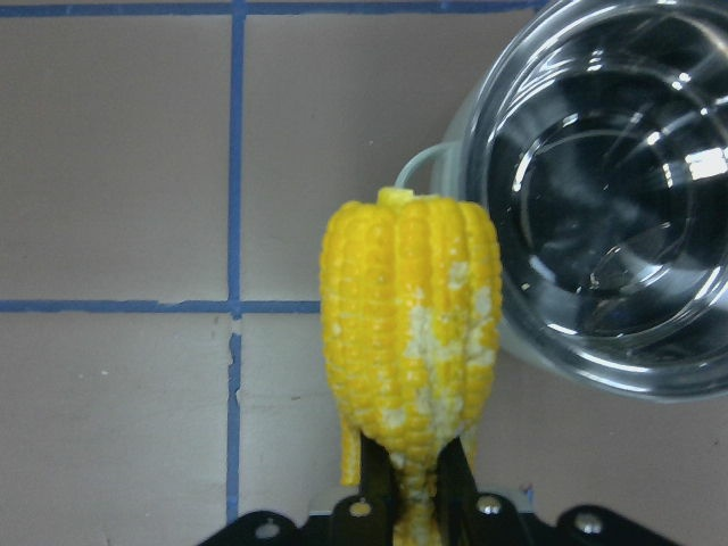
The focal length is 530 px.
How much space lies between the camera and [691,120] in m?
0.370

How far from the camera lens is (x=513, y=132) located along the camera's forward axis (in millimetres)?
369

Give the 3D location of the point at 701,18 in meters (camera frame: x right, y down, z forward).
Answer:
(0.196, -0.151, 0.308)

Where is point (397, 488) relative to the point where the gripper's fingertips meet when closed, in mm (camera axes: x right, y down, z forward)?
(-5, -2, -23)

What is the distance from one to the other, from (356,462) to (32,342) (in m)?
0.394

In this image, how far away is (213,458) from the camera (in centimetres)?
43.0

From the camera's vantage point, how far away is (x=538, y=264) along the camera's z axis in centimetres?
38.0

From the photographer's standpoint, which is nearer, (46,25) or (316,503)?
(316,503)

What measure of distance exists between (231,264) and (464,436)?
31.9 centimetres

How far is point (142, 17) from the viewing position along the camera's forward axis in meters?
0.427

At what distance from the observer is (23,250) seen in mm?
431

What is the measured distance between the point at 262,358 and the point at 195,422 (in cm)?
7.6

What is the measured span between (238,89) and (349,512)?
386mm

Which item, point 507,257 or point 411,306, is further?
point 507,257

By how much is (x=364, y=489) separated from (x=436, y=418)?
0.026 meters

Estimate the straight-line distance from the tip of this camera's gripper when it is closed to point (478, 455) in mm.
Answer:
291

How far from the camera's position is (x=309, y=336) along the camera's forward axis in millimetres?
428

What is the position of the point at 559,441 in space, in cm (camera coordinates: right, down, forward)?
(15.5, 13.5, 42.6)

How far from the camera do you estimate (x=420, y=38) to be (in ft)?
1.388

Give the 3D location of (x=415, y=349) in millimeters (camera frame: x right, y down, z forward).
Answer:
(12, 19, 131)

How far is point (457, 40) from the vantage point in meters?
0.423

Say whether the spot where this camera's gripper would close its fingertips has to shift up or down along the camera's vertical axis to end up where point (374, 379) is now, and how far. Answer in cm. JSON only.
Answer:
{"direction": "up", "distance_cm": 3.1}

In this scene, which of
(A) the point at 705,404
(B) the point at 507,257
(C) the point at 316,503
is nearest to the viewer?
(C) the point at 316,503

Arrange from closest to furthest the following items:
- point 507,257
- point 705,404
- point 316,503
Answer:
point 316,503
point 507,257
point 705,404

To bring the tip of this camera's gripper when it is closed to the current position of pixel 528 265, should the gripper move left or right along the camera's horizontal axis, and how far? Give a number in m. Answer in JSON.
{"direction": "right", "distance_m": 0.103}

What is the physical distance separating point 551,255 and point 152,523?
381 mm
